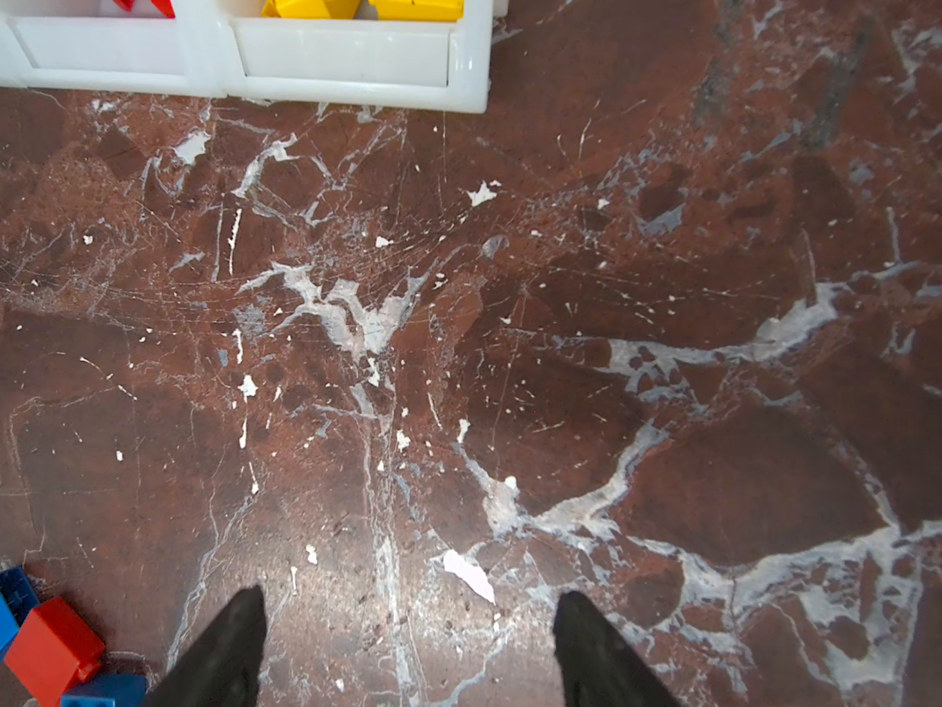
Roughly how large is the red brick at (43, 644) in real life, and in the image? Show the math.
Real size ≈ 4.1 cm
Edges: (23, 624), (81, 682)
Size in pixels = √((81 − 23)² + (682 − 624)²) = 82 px
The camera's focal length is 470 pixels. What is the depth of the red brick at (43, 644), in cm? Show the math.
Distance = focal length × real size ÷ size in pixels = 470 × 4.1 ÷ 82 = 23.5 cm
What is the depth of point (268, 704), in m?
0.222
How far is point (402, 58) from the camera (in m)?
0.183
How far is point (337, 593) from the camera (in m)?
0.217
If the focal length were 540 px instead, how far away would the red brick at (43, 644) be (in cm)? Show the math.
Distance = focal length × real size ÷ size in pixels = 540 × 4.1 ÷ 82 = 27.0 cm
